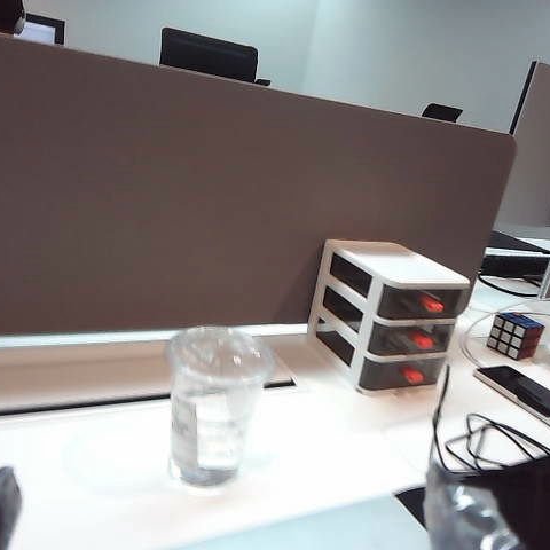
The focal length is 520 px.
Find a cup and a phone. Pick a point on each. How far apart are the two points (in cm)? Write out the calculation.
Cup: at (217, 401), depth ≈ 41.9 cm
Phone: at (539, 399), depth ≈ 71.3 cm
Gap in the image plane ≈ 41.4 cm
Depth gap = 71.3 − 41.9 = 29.4 cm
Total distance = √(gap in the image plane² + depth gap²) = √(41.4² + 29.4²) = 50.8 cm
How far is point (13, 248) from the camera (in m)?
0.578
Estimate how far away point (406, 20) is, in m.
4.016
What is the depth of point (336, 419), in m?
0.598
